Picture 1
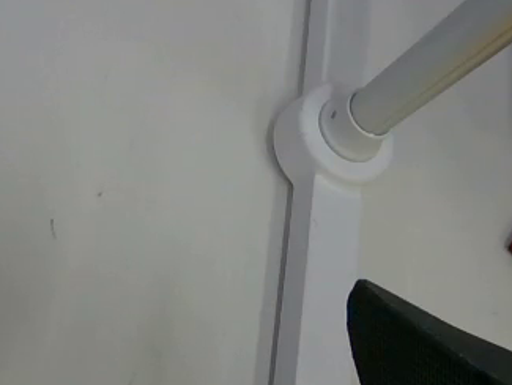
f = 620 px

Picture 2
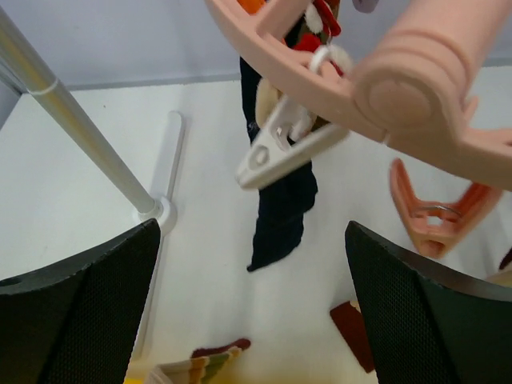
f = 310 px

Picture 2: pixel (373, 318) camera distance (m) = 0.117
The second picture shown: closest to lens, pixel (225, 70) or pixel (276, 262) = pixel (276, 262)
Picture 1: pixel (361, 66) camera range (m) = 0.357
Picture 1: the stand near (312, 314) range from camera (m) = 0.286
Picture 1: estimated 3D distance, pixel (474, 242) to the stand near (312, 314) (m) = 0.124
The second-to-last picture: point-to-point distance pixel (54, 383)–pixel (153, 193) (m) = 0.102
